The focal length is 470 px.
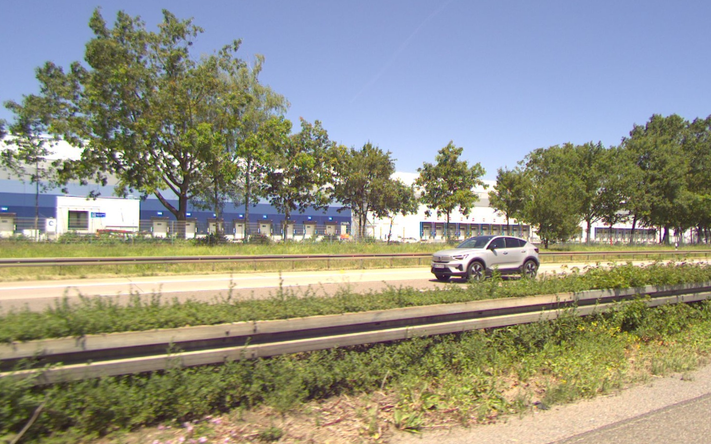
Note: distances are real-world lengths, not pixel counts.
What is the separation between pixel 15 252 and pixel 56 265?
4.70 meters

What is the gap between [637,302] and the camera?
6388 mm

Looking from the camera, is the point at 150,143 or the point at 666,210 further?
the point at 666,210

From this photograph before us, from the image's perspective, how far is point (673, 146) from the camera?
65.6m

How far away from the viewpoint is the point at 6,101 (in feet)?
106

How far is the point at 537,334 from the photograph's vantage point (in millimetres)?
5451

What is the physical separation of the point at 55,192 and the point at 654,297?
260 ft

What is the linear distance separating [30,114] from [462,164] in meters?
36.4

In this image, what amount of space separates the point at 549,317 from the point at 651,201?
238 feet

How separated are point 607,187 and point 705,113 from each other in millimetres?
23888

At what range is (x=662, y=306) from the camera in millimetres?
6895

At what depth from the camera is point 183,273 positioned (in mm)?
18616

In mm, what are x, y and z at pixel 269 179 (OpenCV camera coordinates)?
(-8582, -4033, 47189)

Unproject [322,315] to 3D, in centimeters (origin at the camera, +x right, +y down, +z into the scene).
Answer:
(-29, 78, 411)

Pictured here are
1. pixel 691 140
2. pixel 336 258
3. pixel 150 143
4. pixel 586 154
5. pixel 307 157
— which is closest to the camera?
pixel 336 258

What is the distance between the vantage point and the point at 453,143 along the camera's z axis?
48948 mm

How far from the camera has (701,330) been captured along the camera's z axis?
260 inches

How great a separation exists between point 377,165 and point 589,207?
36139 mm

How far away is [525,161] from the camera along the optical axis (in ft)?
250

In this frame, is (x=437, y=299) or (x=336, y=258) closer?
(x=437, y=299)

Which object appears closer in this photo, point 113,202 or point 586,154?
point 586,154

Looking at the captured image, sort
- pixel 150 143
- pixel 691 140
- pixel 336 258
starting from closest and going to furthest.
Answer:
pixel 336 258 → pixel 150 143 → pixel 691 140

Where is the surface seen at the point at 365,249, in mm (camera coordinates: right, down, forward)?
(687, 1699, 30920)
